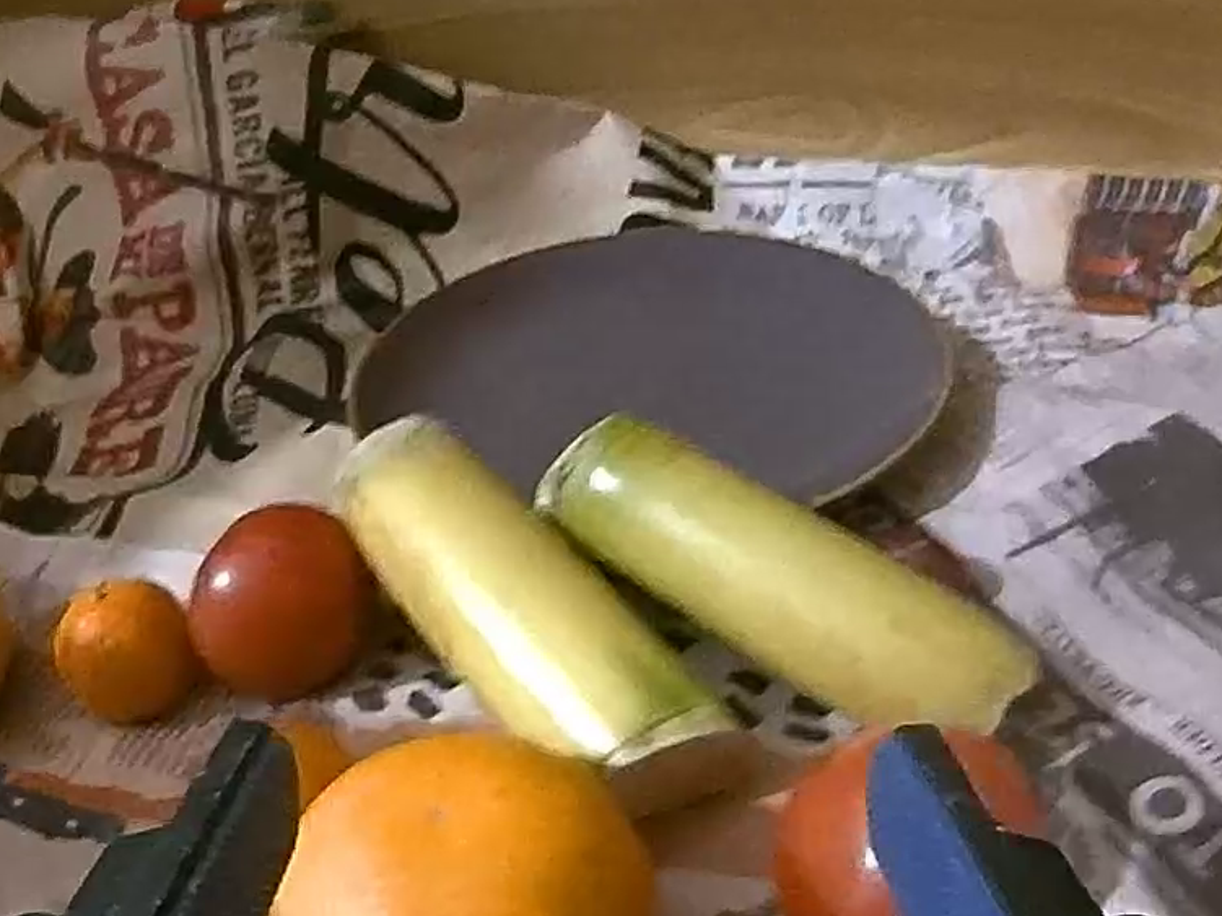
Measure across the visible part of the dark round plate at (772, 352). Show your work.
True size ~ 19.6 cm
Edge pixels: (362, 357), (950, 370)
Size in the image = sqrt((950 - 362)**2 + (370 - 357)**2) = 588 px
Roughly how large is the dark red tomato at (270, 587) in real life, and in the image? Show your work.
True size ~ 4.5 cm
Edge pixels: (235, 521), (322, 686)
Size in the image = sqrt((322 - 235)**2 + (686 - 521)**2) = 187 px
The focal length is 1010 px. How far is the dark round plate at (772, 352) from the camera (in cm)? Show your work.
Distance = focal length * true size / size in the image = 1010 * 19.6 / 588 = 33.7 cm
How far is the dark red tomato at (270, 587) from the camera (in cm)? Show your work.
Distance = focal length * true size / size in the image = 1010 * 4.5 / 187 = 24.3 cm
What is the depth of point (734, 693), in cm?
22.5
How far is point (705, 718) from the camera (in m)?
0.184
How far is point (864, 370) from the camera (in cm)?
31.4
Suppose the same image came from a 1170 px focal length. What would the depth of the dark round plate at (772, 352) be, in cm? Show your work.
Distance = focal length * true size / size in the image = 1170 * 19.6 / 588 = 39.0 cm
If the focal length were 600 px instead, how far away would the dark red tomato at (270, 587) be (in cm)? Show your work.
Distance = focal length * true size / size in the image = 600 * 4.5 / 187 = 14.4 cm
